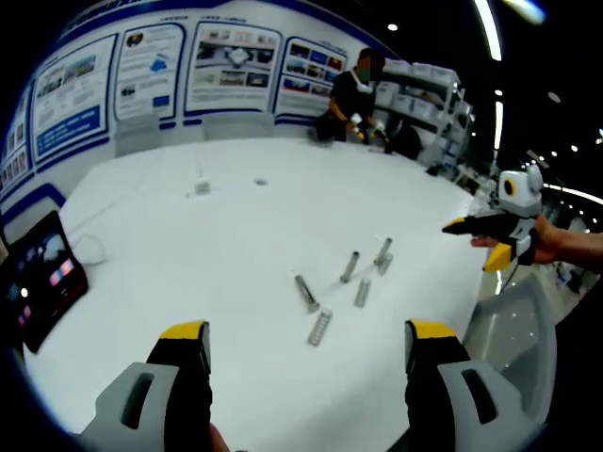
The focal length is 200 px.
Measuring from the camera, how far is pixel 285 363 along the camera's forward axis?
0.189m

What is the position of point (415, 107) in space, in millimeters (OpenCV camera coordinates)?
(1405, -1553, 1884)

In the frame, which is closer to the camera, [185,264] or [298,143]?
[185,264]

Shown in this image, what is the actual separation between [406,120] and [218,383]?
10.193ft

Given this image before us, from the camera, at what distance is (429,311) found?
0.906 feet

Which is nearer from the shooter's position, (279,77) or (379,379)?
(379,379)

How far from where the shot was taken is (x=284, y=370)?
7.16 inches

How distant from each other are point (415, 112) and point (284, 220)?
100.42 inches

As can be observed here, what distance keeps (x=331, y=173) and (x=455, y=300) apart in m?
0.583

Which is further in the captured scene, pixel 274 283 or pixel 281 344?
pixel 274 283

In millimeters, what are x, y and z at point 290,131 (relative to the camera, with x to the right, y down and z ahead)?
(-178, -1267, 2323)

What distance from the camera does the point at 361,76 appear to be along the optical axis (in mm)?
1198

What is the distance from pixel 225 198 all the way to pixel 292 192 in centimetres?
17.7

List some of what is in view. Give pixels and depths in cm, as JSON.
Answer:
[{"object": "pins", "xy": [349, 267], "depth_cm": 29.0}]

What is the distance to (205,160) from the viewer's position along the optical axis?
63.1cm

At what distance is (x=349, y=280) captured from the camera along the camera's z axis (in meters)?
0.312

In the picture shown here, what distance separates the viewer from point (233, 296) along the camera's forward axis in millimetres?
249

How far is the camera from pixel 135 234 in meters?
0.286
